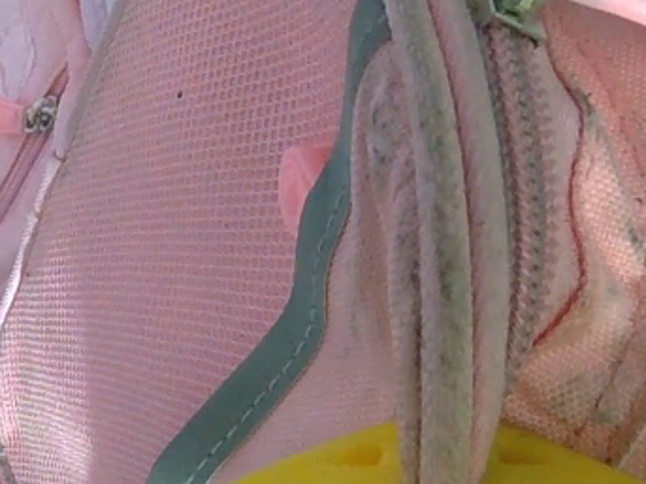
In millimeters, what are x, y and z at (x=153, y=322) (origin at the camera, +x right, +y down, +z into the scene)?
(-29, 14, 136)

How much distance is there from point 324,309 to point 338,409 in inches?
0.51

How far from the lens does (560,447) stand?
0.081 meters

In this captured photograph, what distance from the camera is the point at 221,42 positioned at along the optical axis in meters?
0.117

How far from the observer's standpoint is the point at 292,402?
0.108 metres

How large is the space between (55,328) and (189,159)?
2.27 inches

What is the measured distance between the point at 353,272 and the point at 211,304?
3.8 cm

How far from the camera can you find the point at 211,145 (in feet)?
0.393

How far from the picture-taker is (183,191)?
126 millimetres

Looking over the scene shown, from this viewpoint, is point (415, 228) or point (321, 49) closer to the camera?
point (415, 228)

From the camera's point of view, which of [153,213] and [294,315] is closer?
[294,315]

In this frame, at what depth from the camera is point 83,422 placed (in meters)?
0.158

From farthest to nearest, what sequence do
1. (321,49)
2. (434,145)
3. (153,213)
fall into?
1. (153,213)
2. (321,49)
3. (434,145)

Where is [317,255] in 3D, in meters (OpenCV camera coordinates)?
(0.000, 0.002, 0.100)

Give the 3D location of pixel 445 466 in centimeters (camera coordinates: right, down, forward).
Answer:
(1.1, 2.0, 6.8)

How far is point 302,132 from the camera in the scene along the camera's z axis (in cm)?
10.4

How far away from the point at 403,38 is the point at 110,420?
0.350ft

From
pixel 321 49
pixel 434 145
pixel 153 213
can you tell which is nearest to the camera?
pixel 434 145

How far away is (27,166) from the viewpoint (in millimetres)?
265

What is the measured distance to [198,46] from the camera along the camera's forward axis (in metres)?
0.121

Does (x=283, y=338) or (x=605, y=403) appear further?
(x=283, y=338)

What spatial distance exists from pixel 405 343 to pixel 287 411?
0.044 metres

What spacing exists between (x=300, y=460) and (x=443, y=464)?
19 millimetres
